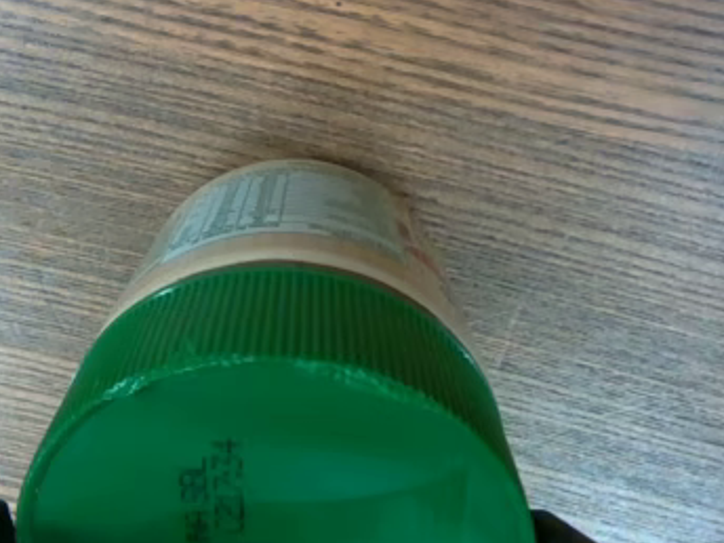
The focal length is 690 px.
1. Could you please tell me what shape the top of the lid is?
Round
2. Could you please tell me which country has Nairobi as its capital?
Kenya
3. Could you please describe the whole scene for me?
A jar with a ridged green screw lid is seen from above, with dark printed characters on the lid and a pale label on its side. It is on a brown and grey wood-grain surface. Small dark parts, possibly gripper tips, show at the bottom edge on either side of the lid.
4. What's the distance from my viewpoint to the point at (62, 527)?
about 0.08 m
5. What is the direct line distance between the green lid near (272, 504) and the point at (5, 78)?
about 0.11 m
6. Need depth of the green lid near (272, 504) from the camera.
about 0.08 m
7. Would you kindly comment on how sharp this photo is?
The photo is rather soft and blurry, so the small print is hard to read.
